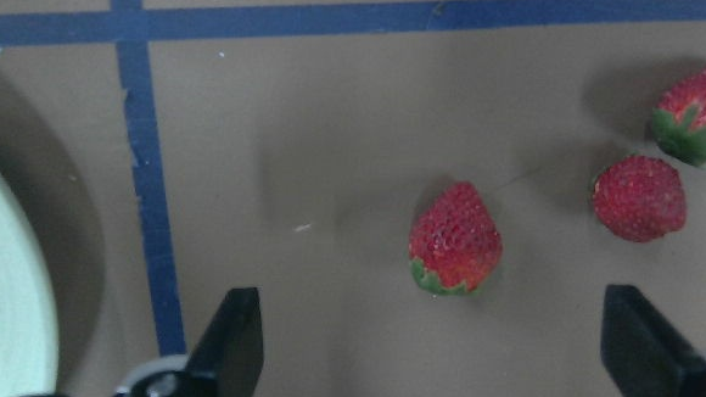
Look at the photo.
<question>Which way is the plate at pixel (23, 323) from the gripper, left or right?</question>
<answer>Left.</answer>
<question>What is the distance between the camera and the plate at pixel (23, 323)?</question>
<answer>~18.3 cm.</answer>
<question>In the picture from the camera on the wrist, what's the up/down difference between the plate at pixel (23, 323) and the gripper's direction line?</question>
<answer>1.8 cm down.</answer>
